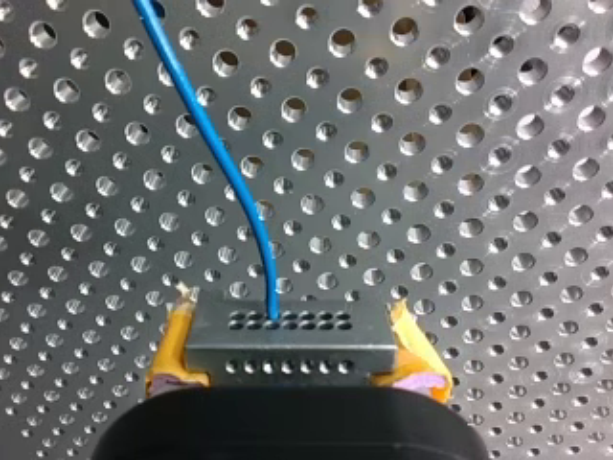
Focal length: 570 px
Depth comparison of the connector near (292, 349) and the table near (491, 192): the farther is the table.
Depth comparison of the spot at (87, 213) and the spot at (397, 409): the farther is the spot at (87, 213).
Depth comparison of the spot at (340, 263) and the spot at (282, 110): the farther is the spot at (340, 263).
